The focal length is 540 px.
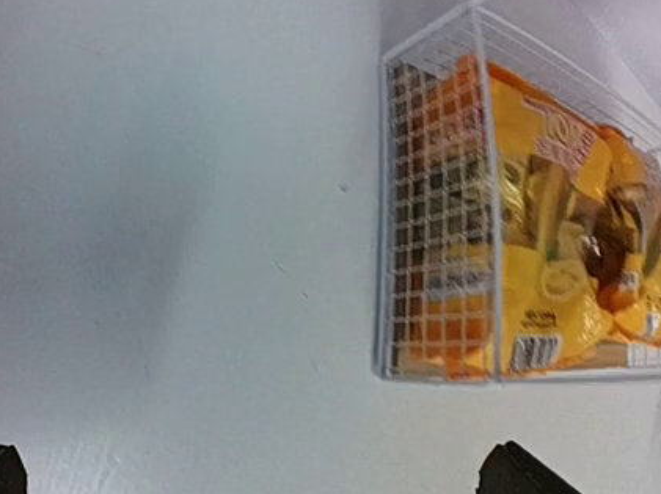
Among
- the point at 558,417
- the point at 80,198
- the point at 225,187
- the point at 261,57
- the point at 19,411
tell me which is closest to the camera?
the point at 19,411

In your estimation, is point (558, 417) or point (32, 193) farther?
point (558, 417)

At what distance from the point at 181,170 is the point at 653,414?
54.4 centimetres

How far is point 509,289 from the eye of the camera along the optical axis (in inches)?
9.74

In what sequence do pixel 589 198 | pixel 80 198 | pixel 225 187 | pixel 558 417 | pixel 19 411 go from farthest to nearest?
1. pixel 558 417
2. pixel 589 198
3. pixel 225 187
4. pixel 80 198
5. pixel 19 411

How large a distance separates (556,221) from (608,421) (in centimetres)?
27.0

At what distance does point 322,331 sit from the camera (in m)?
0.276

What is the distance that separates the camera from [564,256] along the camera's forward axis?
0.936 ft

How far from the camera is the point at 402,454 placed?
0.295m

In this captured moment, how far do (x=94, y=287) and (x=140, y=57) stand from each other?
4.53 inches

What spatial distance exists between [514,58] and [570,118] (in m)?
0.136

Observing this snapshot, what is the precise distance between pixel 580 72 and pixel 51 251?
516mm

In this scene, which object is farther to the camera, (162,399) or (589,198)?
(589,198)

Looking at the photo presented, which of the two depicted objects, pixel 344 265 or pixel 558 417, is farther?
pixel 558 417

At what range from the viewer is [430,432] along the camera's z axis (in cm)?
30.9

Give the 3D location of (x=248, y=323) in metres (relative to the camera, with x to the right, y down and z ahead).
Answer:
(-0.039, 0.037, 0.253)

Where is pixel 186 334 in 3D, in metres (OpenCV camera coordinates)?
(-0.065, 0.040, 0.235)

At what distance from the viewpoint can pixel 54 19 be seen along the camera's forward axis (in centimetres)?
21.6

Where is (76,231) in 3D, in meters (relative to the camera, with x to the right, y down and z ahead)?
(-0.109, -0.006, 0.212)

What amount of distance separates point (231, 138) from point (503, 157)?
13.8 centimetres

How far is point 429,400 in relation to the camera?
12.24 inches

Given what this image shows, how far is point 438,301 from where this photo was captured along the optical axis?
268 mm

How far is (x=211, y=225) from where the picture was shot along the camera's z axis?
24.9 centimetres
